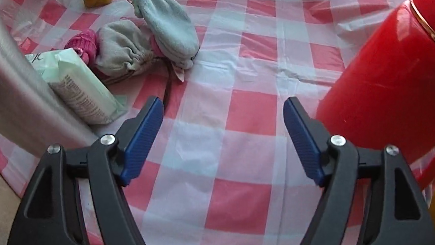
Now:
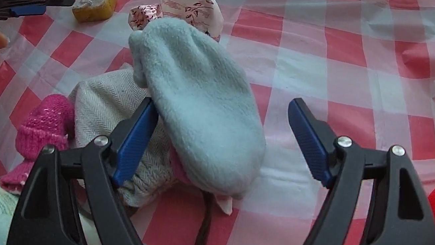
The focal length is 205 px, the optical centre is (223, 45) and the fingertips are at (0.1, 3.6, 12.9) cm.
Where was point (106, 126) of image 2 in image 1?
[120, 36]
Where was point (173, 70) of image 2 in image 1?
[153, 7]
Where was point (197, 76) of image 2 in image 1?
[164, 12]
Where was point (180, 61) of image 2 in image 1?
[156, 5]
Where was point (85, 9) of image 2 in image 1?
out of view
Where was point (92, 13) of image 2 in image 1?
[98, 0]
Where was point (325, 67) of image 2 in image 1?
[243, 17]
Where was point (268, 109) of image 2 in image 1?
[205, 36]
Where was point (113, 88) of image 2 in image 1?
[122, 24]
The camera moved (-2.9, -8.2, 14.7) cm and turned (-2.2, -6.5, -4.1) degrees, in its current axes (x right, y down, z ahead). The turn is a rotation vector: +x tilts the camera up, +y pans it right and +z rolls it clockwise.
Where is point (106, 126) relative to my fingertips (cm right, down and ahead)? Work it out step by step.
Same point in image 1: (120, 36)
Lens distortion: too large to triangulate
Estimated depth ≈ 10.9 cm
Right of the camera ≈ -7.6 cm
Down from the camera ≈ 5.2 cm
From the fingertips = (right, down, depth) - fingertips = (-7.6, 5.2, 10.9) - (0.1, 3.6, 12.9) = (-7.7, 1.6, -2.0) cm
Between the fingers? no
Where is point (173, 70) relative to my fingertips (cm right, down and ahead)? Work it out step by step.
Same point in image 1: (153, 7)
Lens distortion: too large to triangulate
Estimated depth ≈ 11.6 cm
Right of the camera = (x - centre x) · depth / focal length = (173 - 223) · 11.6 / 205 = -2.8 cm
Down from the camera = (y - centre y) · depth / focal length = (70 - 45) · 11.6 / 205 = 1.4 cm
From the fingertips = (right, down, depth) - fingertips = (-2.8, 1.4, 11.6) - (0.1, 3.6, 12.9) = (-2.9, -2.2, -1.3) cm
Between the fingers? no
